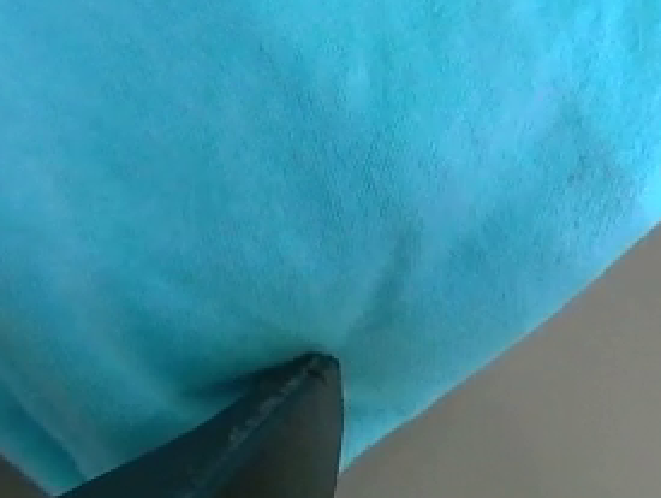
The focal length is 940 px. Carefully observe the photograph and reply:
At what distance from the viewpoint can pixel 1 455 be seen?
0.139 m

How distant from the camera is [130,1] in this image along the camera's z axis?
0.397ft

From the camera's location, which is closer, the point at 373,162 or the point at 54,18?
the point at 54,18

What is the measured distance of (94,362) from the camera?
0.127 meters

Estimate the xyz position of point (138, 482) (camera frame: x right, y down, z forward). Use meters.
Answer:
(-0.019, 0.023, 0.099)

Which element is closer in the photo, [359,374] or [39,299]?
[39,299]

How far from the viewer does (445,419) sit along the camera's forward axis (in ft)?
0.586

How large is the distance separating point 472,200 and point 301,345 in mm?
34

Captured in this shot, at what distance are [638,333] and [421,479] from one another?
0.062 m

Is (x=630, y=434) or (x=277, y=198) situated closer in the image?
(x=277, y=198)

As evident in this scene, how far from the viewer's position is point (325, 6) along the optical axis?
132 mm

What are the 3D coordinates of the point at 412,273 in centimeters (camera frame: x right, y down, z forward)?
(1.3, 0.4, 14.5)

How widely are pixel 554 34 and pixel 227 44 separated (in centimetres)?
5.1

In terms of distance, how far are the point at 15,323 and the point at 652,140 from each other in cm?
9.9

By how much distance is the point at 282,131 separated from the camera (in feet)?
0.432

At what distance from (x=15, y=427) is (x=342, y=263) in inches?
1.89

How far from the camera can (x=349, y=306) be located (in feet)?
0.465

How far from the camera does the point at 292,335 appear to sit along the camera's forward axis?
139 mm

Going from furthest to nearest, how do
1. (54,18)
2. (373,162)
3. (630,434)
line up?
1. (630,434)
2. (373,162)
3. (54,18)

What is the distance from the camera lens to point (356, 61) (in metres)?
0.135

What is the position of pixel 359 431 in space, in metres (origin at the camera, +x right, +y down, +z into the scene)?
(0.005, 0.030, 0.158)

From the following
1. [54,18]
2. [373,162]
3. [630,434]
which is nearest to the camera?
[54,18]

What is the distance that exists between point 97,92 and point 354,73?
3.4 centimetres
